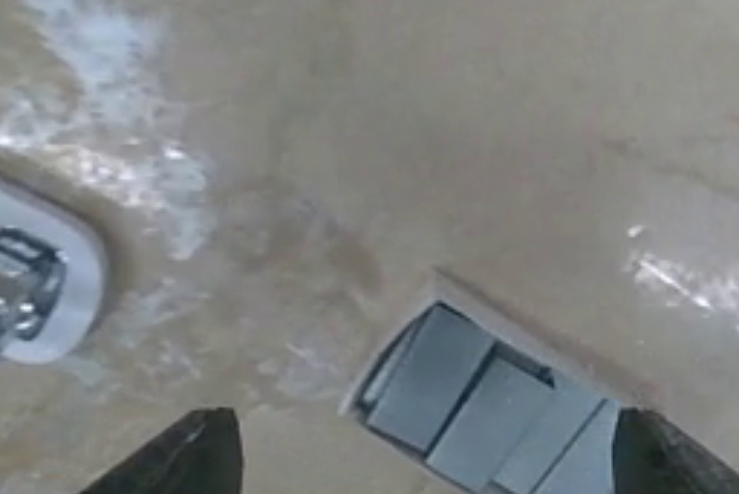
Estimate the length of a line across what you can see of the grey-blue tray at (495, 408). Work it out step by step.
Physical size ≈ 3.1 cm
Edges: (469, 489), (559, 351)
Apparent size = √((559 − 469)² + (489 − 351)²) = 165 px
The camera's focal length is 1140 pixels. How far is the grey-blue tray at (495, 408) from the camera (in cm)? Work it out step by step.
Distance = focal length × physical size / apparent size = 1140 × 3.1 / 165 = 21.4 cm
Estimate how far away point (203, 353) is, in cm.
21.9
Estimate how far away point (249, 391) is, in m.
0.221
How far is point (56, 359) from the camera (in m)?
0.220
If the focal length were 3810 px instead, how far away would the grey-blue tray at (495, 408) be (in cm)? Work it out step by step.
Distance = focal length × physical size / apparent size = 3810 × 3.1 / 165 = 71.6 cm
